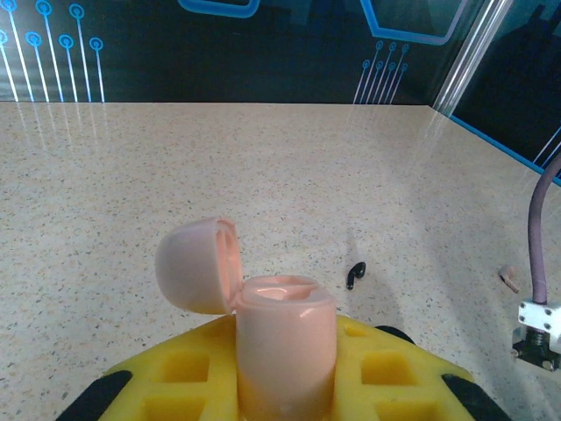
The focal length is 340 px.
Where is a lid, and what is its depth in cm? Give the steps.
Pixel: (199, 276)
Opposite edges: (194, 222), (202, 312)
Apparent span = sqrt((202 - 194)**2 + (312 - 222)**2) = 90 px
True span ~ 1.9 cm
Depth = focal length * true span / apparent span = 340 * 1.9 / 90 = 7.2 cm
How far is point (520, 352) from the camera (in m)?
0.230
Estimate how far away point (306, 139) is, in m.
0.570
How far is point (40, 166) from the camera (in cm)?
38.4
